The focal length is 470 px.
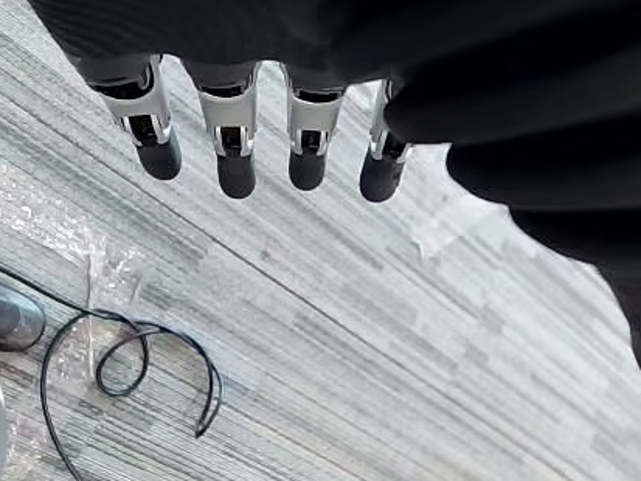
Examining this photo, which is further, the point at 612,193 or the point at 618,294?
the point at 618,294

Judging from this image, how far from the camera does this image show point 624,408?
1.039m

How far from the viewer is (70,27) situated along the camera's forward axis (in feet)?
0.287

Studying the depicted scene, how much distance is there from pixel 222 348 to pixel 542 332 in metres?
0.641

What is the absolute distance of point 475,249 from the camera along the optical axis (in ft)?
2.845

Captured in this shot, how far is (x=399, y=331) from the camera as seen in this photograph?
79.3 cm

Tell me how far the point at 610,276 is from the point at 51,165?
62.3cm

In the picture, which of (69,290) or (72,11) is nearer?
(72,11)

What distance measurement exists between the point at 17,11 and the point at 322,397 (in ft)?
2.141

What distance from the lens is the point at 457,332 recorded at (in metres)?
0.845

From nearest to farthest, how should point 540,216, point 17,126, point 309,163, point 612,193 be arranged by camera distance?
point 612,193
point 540,216
point 309,163
point 17,126

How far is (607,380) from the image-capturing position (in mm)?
1017

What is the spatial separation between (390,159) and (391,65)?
4.46 inches

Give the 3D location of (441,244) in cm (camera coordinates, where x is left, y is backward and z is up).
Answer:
(-21.4, -83.3, -0.7)

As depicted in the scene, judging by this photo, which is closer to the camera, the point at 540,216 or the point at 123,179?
the point at 540,216

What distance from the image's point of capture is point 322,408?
2.396ft

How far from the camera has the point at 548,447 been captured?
93.9 centimetres

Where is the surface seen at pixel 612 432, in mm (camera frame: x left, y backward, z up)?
(-631, -1021, -416)

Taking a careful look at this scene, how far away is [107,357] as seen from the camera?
0.600 metres

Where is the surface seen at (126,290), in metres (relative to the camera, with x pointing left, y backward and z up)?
(0.252, -0.610, -0.065)

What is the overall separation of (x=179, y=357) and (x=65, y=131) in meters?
0.323

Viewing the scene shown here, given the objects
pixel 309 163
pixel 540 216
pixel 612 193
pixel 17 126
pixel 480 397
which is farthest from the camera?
pixel 480 397

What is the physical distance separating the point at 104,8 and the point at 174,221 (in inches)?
22.83
